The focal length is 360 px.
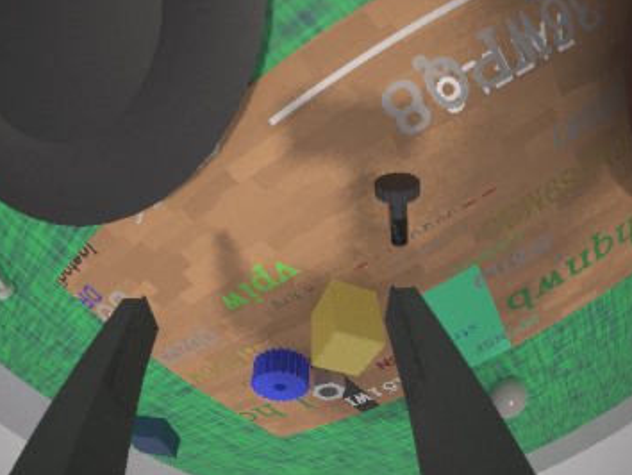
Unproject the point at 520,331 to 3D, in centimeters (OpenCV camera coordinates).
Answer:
(17.8, 7.9, 26.6)

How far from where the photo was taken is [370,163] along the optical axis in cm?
18.6

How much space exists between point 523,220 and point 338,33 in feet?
0.53

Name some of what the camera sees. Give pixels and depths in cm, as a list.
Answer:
- nut [327, 381]: 27.5 cm
- ball [509, 397]: 28.1 cm
- plate [91, 50]: 14.1 cm
- block [345, 329]: 19.4 cm
- bolt [397, 193]: 17.0 cm
- gear [281, 372]: 25.0 cm

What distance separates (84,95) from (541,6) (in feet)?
0.82

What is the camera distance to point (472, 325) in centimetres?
25.8

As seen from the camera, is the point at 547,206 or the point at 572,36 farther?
the point at 547,206

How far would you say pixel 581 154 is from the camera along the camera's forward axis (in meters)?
0.18

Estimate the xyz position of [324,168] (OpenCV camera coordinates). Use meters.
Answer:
(0.004, -0.037, 0.188)

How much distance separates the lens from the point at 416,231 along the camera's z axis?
0.21 meters

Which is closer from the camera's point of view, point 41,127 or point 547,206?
point 41,127

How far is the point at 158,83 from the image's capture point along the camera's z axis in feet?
0.50

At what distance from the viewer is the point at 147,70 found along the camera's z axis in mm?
151

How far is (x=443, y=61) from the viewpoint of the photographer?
0.510 feet

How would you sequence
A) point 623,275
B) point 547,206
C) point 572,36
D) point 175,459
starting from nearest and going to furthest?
point 572,36
point 547,206
point 623,275
point 175,459

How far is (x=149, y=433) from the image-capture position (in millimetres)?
329

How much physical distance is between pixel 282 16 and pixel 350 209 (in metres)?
0.11

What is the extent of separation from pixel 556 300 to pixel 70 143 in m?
0.37
